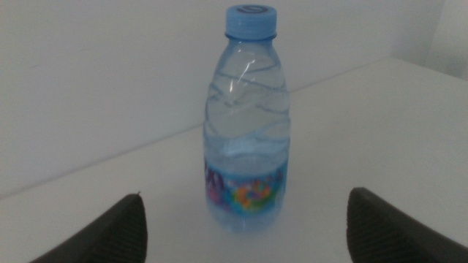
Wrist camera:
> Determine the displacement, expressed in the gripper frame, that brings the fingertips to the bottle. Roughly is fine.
right: 7 millimeters, up: 13 millimeters, forward: 97 millimeters
